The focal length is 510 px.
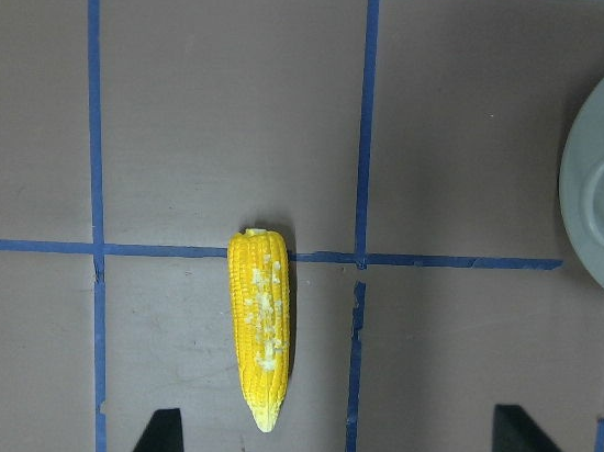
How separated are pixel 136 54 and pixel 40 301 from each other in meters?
0.240

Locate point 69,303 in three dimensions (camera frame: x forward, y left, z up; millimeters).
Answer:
(464, 214, -71)

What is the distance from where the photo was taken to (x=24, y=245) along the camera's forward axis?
0.457 metres

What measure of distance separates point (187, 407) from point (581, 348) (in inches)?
14.68

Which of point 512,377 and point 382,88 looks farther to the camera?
point 512,377

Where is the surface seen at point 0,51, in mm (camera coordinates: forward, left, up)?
(437, 260, 151)

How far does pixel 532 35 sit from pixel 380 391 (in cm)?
34.3

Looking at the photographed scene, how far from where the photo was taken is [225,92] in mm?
443

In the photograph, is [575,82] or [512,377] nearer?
[575,82]

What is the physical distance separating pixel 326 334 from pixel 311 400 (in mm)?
67

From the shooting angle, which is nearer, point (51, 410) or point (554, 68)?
point (554, 68)

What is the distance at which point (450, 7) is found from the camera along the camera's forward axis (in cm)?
43.7

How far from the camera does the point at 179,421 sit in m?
0.142

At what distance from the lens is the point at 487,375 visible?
1.563ft

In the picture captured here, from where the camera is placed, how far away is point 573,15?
0.439 metres

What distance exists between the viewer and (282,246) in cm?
43.0

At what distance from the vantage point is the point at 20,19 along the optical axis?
1.423ft

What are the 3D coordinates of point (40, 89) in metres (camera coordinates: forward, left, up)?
(0.441, 0.227, 0.119)

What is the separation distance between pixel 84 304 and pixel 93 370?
64 millimetres

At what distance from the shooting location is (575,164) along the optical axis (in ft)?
1.370

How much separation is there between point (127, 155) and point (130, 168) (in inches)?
0.46
